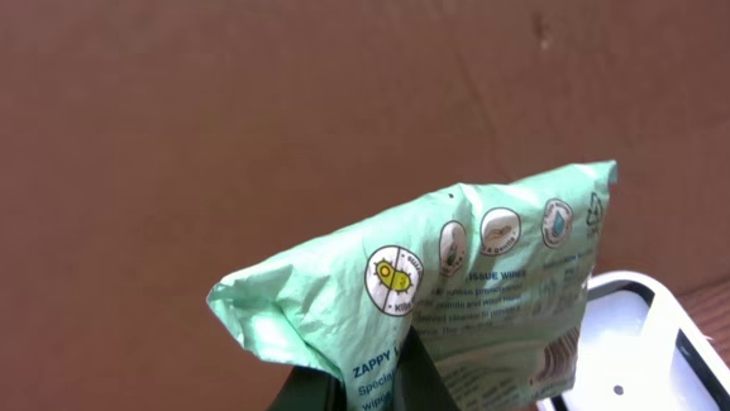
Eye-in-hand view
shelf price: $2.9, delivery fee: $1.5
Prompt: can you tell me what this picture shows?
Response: a crumpled pale green packet of zappy wipes is pinched between dark gripper fingers, with a brown surface behind it and part of a white and black object at the lower right.

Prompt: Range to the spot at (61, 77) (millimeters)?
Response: 257 millimetres

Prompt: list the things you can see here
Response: a pale green wipes packet, dark gripper fingers, a white object with black edging, and a brown surface.

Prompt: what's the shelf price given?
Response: it's $2.9

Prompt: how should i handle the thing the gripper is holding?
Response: it's a soft, crinkly packet, so grip it gently but firmly and don't tear the wrapper.

